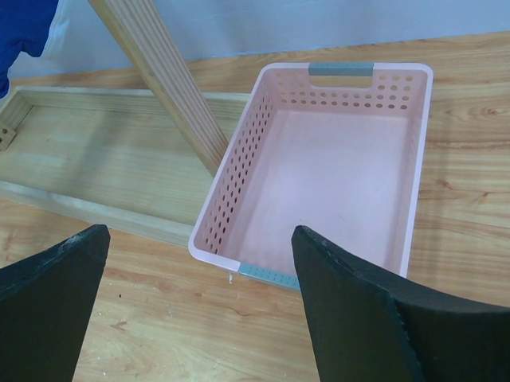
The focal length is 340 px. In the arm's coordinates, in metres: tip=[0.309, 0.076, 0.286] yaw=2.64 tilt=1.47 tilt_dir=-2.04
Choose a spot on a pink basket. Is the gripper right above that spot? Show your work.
Pink basket: pixel (321, 166)
Where the gripper would land: (286, 344)
Offset right in the image ~ 0.072 m
Offset up in the image ~ 0.218 m
Image right, in the arm's axes = (cos(yaw), sin(yaw)) = (cos(2.64), sin(2.64)) = (-0.877, 0.481)
Image up, in the arm's axes = (-sin(yaw), cos(yaw)) = (-0.481, -0.877)
Move = offset right * image right + offset up * image up = 0.072 * (-0.877, 0.481) + 0.218 * (-0.481, -0.877) = (-0.168, -0.157) m
Goal = tip + move = (0.309, 0.076) + (-0.168, -0.157) = (0.141, -0.081) m
Distance to move = sqrt((-0.168)**2 + (-0.157)**2) = 0.230 m
Lined up (within 0.02 m)? 0.230 >= 0.02, so no
